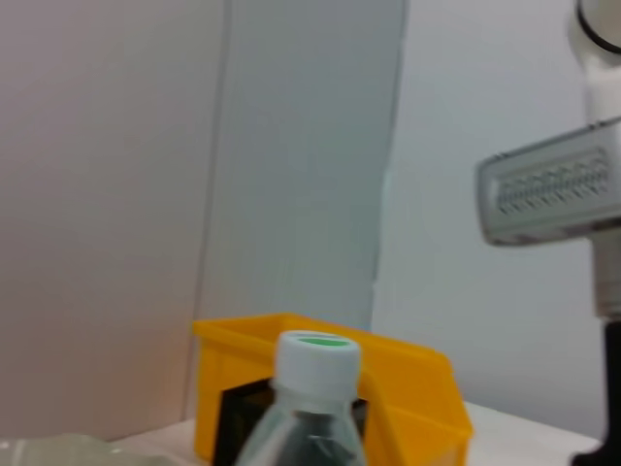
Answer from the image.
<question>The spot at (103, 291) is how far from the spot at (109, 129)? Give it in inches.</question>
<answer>5.5</answer>
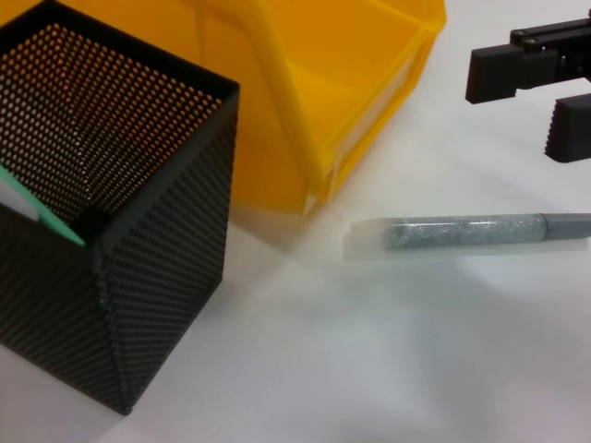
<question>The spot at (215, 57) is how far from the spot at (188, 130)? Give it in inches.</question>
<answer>1.4</answer>
